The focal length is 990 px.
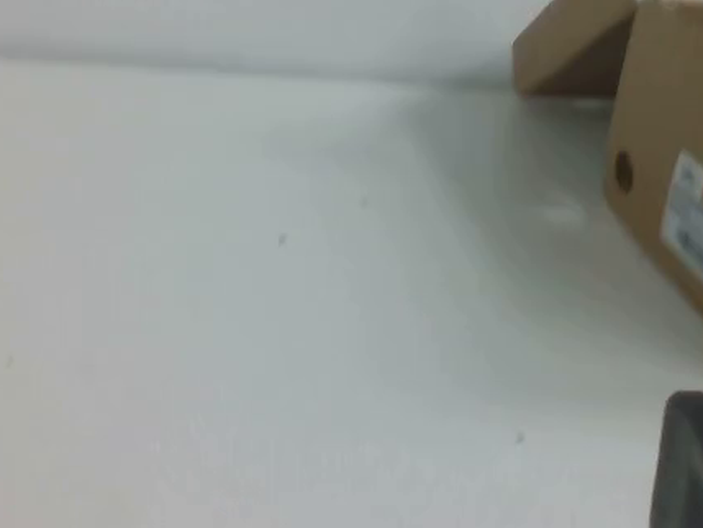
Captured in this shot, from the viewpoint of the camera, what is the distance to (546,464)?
0.376 m

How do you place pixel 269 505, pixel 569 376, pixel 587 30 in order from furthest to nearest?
pixel 587 30 > pixel 569 376 > pixel 269 505

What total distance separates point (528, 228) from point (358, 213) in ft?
0.315

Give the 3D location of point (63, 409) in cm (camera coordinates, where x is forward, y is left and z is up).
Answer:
(38.6, 11.1, -5.6)

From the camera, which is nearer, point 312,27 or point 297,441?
point 297,441

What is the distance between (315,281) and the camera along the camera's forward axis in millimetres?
487

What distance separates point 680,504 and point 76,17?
688 millimetres

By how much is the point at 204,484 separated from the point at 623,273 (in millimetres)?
264

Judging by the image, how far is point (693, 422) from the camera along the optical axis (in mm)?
102

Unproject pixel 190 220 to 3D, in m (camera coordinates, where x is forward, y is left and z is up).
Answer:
(0.534, 0.086, 0.023)

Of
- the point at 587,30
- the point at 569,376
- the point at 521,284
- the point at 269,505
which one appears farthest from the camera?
the point at 587,30

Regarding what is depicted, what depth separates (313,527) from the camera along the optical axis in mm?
339

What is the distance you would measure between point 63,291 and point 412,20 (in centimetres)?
38.4

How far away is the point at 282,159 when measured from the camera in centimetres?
61.6

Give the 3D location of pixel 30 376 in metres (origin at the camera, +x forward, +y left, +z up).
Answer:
(0.403, 0.129, -0.045)

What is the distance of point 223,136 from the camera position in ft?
2.103

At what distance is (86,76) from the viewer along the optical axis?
0.721 meters

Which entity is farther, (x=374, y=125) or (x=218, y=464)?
(x=374, y=125)

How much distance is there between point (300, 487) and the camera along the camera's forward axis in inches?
14.01

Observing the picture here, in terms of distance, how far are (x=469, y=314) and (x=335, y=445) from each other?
120 mm

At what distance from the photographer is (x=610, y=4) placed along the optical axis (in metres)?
0.586

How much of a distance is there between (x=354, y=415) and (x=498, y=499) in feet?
0.223
